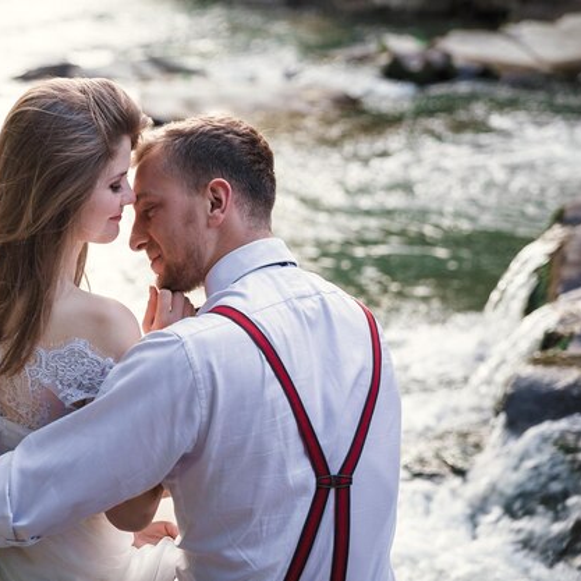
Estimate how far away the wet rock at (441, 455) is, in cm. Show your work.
Edge pixels: (403, 467), (489, 429)
True size: about 35.5 cm
Size in the image = sqrt((489 - 403)^2 + (467 - 429)^2) = 94 px
Focal length: about 1110 px
Depth = focal length * true size / size in the image = 1110 * 35.5 / 94 = 419.2 cm
